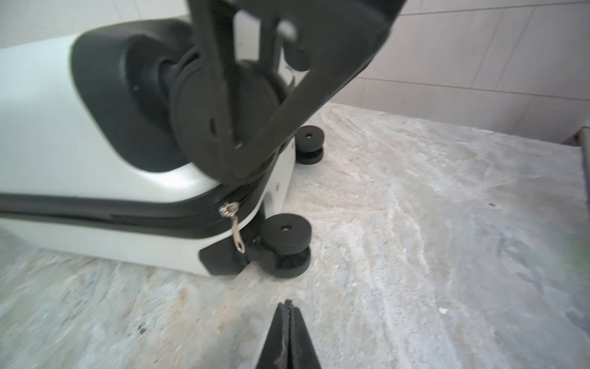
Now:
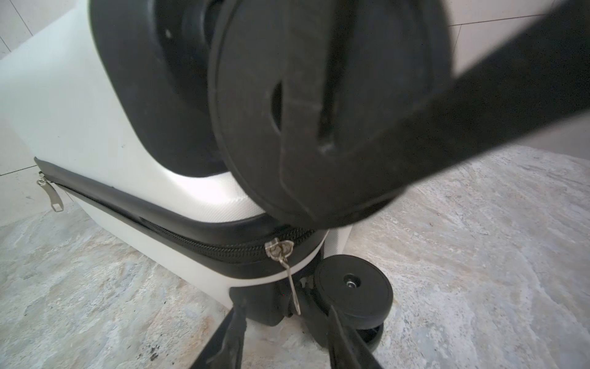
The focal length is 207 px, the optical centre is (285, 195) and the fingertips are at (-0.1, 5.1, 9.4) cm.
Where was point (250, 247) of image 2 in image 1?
[210, 212]
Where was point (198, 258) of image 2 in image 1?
[170, 233]
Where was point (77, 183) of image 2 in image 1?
[25, 204]
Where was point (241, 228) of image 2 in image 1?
[201, 200]
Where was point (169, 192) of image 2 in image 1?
[142, 187]
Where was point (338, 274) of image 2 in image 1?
[276, 225]
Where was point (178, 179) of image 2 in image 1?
[151, 175]
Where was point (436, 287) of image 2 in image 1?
[343, 222]
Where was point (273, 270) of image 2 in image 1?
[228, 225]
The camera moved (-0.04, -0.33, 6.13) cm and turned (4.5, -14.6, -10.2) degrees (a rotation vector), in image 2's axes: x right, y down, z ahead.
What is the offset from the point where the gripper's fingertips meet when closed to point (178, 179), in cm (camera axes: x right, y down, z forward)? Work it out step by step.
In image 1: (151, 175)
Lens distortion: small
Corrected for the turn = (151, 175) rotated by (-4.5, 14.6, 10.2) degrees = (220, 176)
Disparity in x = 220 - 178 = 42 px
Pixels from centre = 220 - 285 = -65 px
Depth = (focal length * move right - pixels from centre * move ahead) / disparity = (207 * (-0.04) - (-65) * 6.13) / 42 = (-8.28 - (-398.45)) / 42 = 390.17 / 42 = 9.3 cm
Right of the camera = (x - centre x) * depth / focal length = (178 - 285) * 9.3 / 207 = -4.8 cm
Down from the camera = (y - centre y) * depth / focal length = (179 - 195) * 9.3 / 207 = -0.7 cm
Offset = (right, down, depth) - fingertips = (-4.8, -0.7, 9.3) - (-0.1, 5.1, 9.4) = (-4.7, -5.8, -0.1) cm
Between the fingers? no
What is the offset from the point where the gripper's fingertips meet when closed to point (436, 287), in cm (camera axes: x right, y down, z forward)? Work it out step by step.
In image 1: (343, 222)
Lens distortion: small
Corrected for the turn = (343, 222) rotated by (-4.5, 14.6, 10.2) degrees = (399, 259)
Disparity in x = 399 - 436 = -37 px
Pixels from centre = 399 - 285 = 114 px
Depth = (focal length * move right - pixels from centre * move ahead) / disparity = (207 * (-0.04) - 114 * 6.13) / (-37) = (-8.28 - 698.82) / (-37) = -707.1 / (-37) = 19.1 cm
Right of the camera ~ 14.0 cm
Down from the camera ~ 7.9 cm
Offset = (right, down, depth) - fingertips = (14.0, 7.9, 19.1) - (-0.1, 5.1, 9.4) = (14.1, 2.8, 9.7) cm
Between the fingers? no
